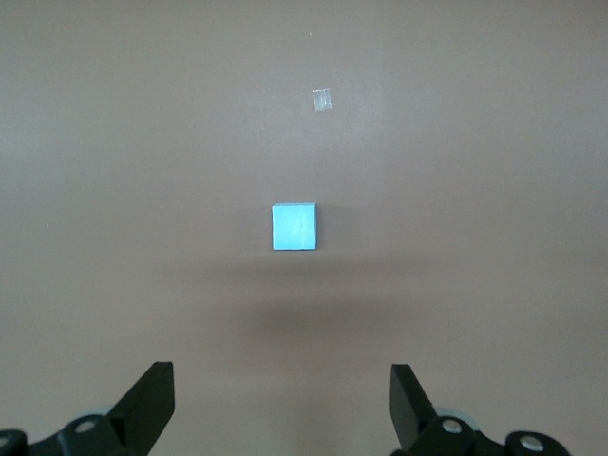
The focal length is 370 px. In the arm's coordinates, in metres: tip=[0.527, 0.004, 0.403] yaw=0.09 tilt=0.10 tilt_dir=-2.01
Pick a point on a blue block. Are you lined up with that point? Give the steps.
Blue block: pixel (294, 218)
Where the gripper would land: (312, 232)
Gap right in the image ~ -0.024 m
Gap up in the image ~ 0.019 m
Image right, in the arm's axes = (cos(yaw), sin(yaw)) = (cos(0.09), sin(0.09)) = (0.996, 0.090)
Image up, in the arm's axes = (-sin(yaw), cos(yaw)) = (-0.090, 0.996)
Move = gap right * image right + gap up * image up = -0.024 * (0.996, 0.090) + 0.019 * (-0.090, 0.996) = (-0.026, 0.017) m
New position = tip + move = (0.527, 0.004) + (-0.026, 0.017) = (0.501, 0.021) m
Distance to move = sqrt((-0.026)**2 + 0.017**2) = 0.031 m
Lined up (within 0.02 m)? 0.031 >= 0.02, so no
